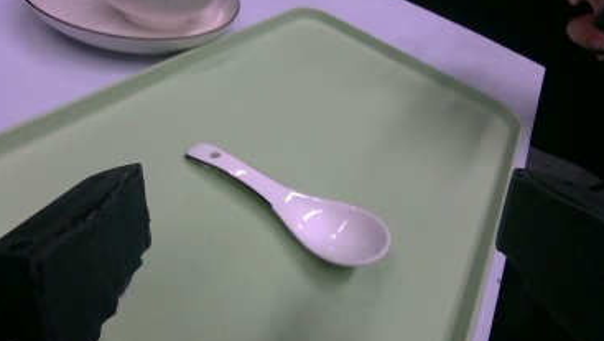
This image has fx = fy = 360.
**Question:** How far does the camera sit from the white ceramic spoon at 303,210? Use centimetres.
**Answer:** 20.7

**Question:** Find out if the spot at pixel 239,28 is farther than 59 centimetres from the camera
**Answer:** No

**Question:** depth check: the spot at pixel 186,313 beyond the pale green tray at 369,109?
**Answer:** No

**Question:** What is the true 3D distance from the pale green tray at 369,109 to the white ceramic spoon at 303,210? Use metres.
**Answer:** 0.146

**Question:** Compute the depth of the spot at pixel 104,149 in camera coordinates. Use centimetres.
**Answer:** 21.2

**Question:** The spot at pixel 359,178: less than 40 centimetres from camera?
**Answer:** Yes

